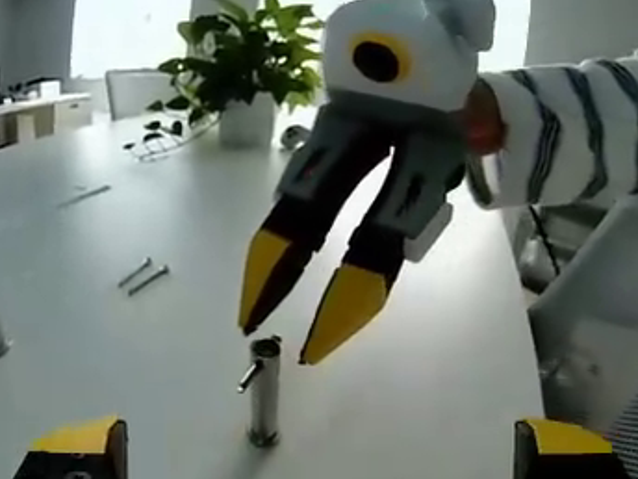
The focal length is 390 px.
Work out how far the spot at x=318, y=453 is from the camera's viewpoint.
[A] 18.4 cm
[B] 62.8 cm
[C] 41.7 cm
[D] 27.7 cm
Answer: A
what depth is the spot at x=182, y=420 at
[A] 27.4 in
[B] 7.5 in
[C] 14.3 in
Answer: B
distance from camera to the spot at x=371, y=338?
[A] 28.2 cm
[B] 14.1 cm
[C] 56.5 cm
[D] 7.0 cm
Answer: A
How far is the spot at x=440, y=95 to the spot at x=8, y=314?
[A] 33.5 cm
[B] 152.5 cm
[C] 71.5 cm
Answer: A
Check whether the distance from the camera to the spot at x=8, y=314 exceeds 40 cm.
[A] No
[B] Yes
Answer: A
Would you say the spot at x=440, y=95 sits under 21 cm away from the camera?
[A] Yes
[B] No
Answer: A
